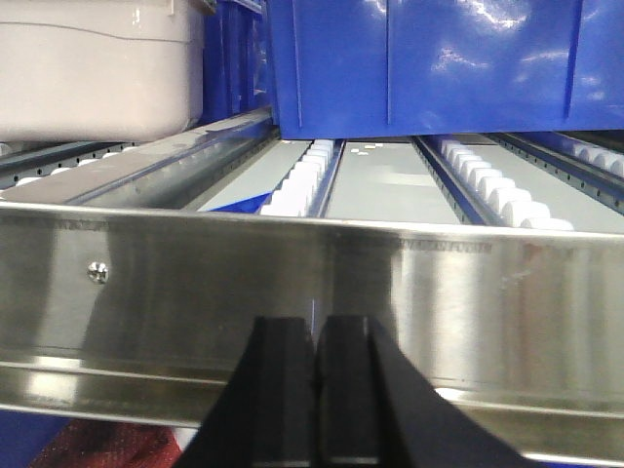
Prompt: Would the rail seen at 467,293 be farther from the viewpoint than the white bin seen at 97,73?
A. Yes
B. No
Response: B

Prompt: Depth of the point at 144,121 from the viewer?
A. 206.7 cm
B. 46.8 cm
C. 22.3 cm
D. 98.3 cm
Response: B

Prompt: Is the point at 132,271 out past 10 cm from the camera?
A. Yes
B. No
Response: A

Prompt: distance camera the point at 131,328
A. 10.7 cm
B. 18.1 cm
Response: B

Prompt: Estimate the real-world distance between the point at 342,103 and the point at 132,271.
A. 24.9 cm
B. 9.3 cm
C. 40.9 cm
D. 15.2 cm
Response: C

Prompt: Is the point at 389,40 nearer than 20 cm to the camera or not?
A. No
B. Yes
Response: A

